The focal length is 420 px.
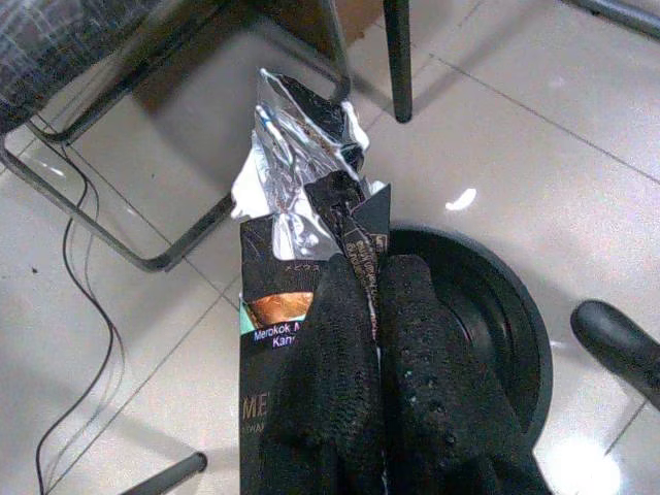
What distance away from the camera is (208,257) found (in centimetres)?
74.3

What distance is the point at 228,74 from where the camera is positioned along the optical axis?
0.855m

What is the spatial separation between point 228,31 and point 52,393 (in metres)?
0.782

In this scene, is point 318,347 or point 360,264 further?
point 360,264

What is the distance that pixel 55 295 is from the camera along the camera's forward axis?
771 mm

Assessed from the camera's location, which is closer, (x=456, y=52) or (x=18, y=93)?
(x=18, y=93)

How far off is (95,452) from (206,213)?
1.452 feet

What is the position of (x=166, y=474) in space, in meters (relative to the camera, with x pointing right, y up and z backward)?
(-0.230, -0.304, -0.557)

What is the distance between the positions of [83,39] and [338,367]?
45.6 centimetres

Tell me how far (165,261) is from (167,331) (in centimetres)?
12.3

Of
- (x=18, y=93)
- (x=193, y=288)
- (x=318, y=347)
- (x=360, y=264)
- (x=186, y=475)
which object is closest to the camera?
(x=318, y=347)

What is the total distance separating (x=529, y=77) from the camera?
0.731 metres

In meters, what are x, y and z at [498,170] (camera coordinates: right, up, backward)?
(0.269, 0.130, -0.698)

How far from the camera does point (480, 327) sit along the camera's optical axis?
495 mm

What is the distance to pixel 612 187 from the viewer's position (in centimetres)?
66.0

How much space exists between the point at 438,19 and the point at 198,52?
49.7 cm

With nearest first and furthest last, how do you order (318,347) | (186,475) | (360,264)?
(318,347), (360,264), (186,475)

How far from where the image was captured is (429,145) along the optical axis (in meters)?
0.729

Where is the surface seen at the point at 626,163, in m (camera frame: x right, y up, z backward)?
(0.462, 0.137, -0.666)

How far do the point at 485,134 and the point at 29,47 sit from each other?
0.635 meters

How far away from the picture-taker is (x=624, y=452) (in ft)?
1.835

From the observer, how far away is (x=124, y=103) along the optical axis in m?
0.879

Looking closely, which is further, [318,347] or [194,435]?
[194,435]
